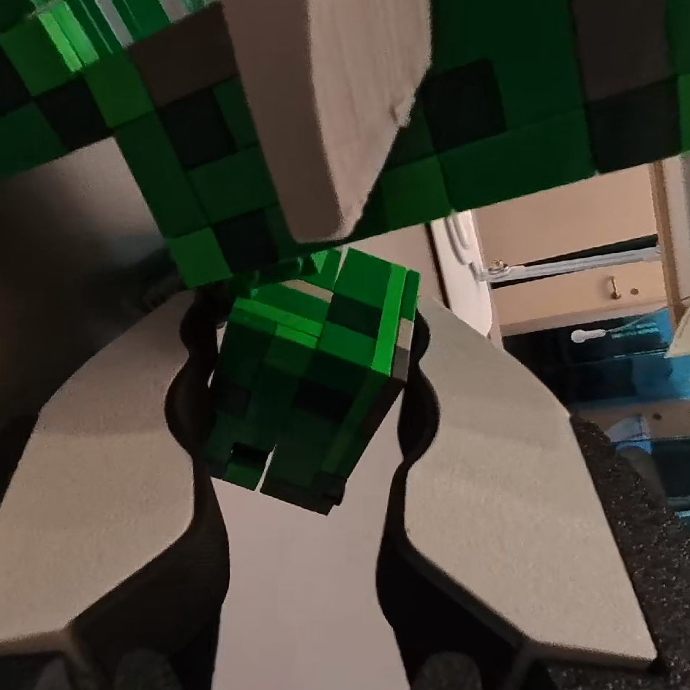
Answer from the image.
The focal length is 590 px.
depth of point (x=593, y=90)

6.4 centimeters

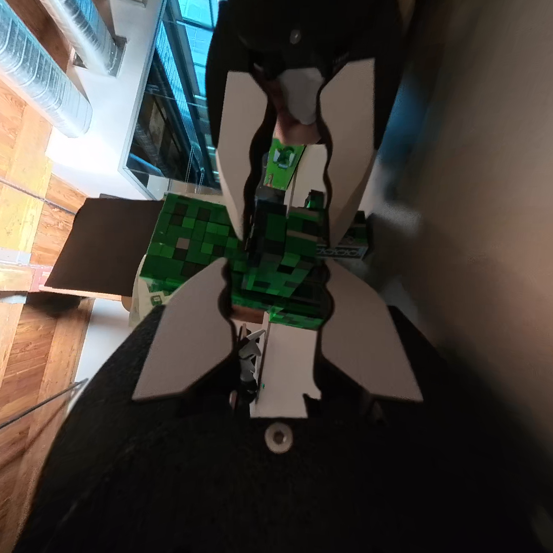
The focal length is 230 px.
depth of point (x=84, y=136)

256.4 centimeters

